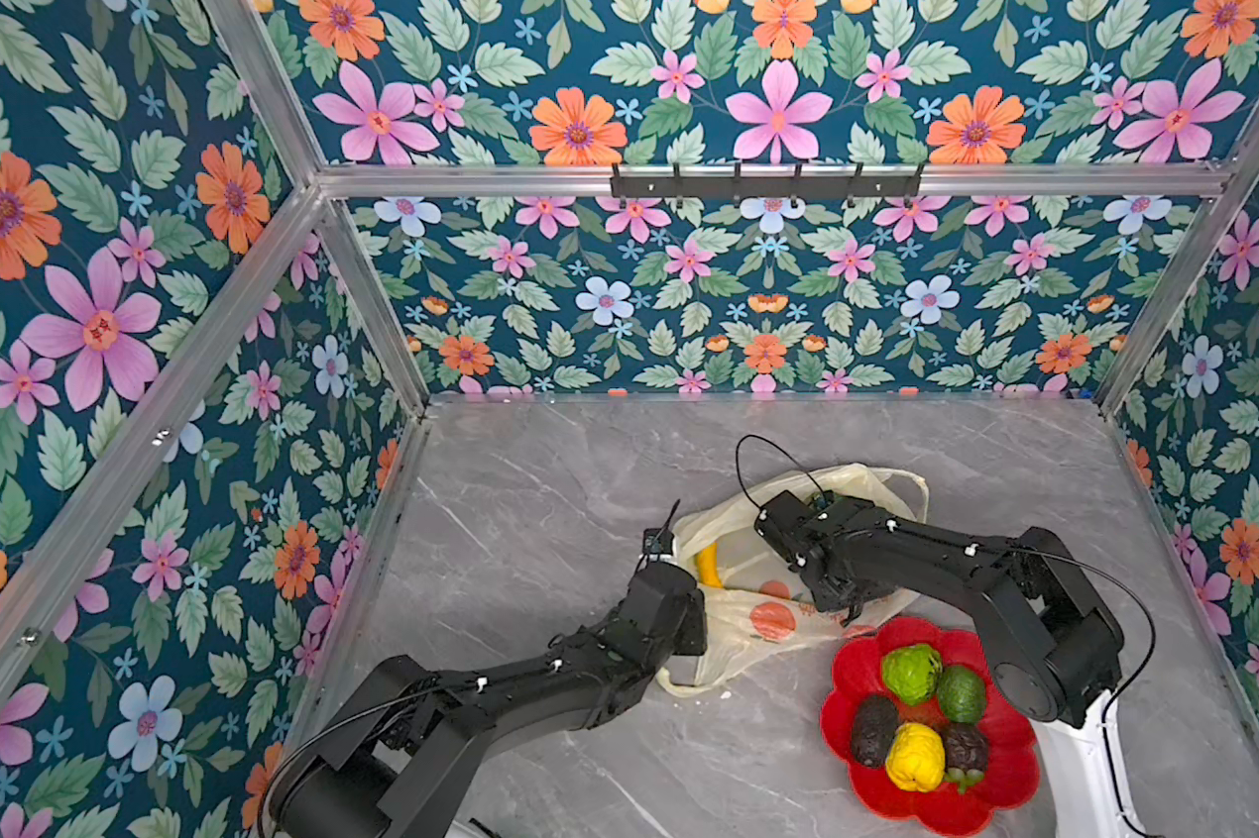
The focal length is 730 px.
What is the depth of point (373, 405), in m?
1.155
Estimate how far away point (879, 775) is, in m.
0.821
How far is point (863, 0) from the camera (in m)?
0.797
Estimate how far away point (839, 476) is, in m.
0.976
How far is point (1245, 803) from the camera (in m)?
0.827
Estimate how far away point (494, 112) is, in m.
0.890
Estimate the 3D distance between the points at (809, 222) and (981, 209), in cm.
23.8
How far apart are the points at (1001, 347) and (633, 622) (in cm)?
81.0
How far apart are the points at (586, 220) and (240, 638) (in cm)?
68.1
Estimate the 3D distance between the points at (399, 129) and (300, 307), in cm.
26.6
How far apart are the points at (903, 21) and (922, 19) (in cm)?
2.1
